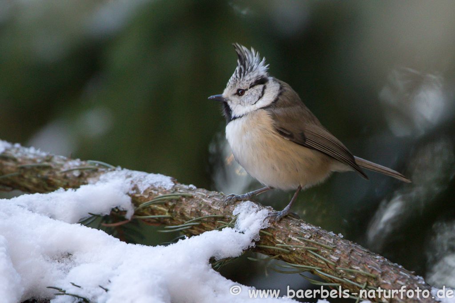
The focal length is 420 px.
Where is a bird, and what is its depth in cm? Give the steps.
Position in the image: (281, 134)
Opposite edges: (227, 82), (405, 182)
Apparent size = sqrt((405 - 227)^2 + (182 - 82)^2) = 204 px
True size ≈ 10.3 cm
Depth = focal length * true size / apparent size = 420 * 10.3 / 204 = 21.2 cm
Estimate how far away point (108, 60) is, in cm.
20.3
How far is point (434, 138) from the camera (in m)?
0.192
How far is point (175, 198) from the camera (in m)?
0.184
